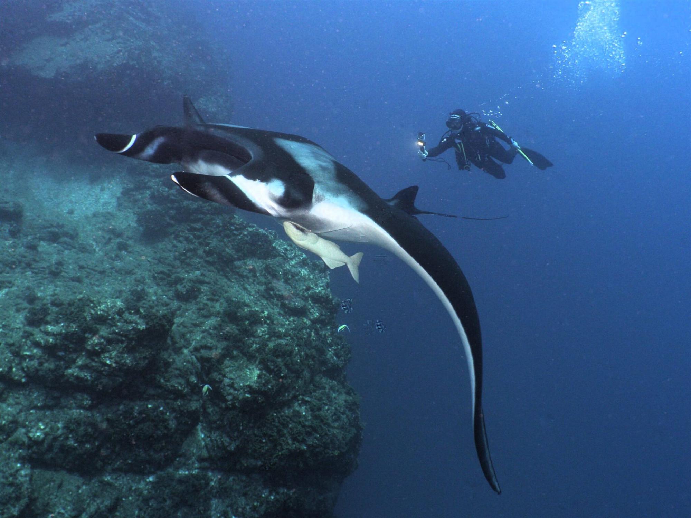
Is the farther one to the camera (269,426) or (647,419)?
(647,419)

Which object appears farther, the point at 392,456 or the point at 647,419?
the point at 647,419

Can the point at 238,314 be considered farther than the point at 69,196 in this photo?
No

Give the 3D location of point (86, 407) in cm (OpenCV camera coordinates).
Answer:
(-309, 177, 404)

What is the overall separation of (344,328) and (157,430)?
4858 mm

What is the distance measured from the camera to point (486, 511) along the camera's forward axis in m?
20.1

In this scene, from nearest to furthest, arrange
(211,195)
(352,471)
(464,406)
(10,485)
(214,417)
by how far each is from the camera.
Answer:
(211,195) → (10,485) → (214,417) → (352,471) → (464,406)

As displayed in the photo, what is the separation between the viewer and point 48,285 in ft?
20.1

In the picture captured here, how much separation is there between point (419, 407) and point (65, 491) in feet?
69.7

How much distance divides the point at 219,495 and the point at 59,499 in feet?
5.89

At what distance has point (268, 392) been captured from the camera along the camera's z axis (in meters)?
4.58

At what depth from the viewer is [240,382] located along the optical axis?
451 cm

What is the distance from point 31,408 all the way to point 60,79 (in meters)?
14.0

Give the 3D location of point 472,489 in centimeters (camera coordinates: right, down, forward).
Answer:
(774, 1400, 2058)

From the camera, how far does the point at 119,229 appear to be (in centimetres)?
962

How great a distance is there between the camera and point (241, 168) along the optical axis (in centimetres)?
129

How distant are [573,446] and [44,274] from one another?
35521 mm

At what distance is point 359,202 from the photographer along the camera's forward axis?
1.36m

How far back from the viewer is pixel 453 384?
23.9 metres

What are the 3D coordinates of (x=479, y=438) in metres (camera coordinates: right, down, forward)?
(0.42, 0.56, 1.06)

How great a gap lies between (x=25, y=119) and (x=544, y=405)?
38.2 meters

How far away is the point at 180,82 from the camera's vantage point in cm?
1628

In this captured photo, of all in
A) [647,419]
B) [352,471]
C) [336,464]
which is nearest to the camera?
[336,464]
